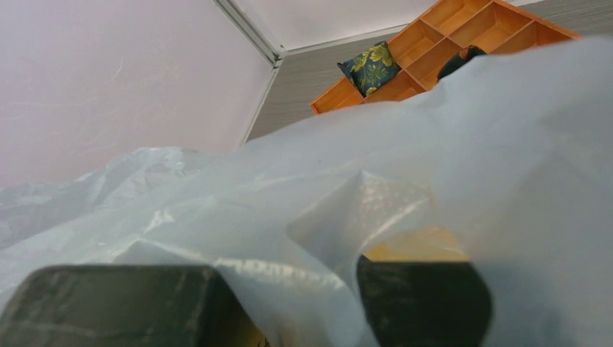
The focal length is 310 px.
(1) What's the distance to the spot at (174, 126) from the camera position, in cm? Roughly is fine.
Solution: 73 cm
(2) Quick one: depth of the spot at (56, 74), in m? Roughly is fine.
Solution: 0.55 m
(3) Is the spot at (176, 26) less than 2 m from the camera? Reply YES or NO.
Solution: YES
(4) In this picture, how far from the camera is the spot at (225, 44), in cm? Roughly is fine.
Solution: 81 cm
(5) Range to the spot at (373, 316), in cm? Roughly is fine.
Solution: 4 cm
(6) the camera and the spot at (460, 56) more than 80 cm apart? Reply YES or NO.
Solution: NO
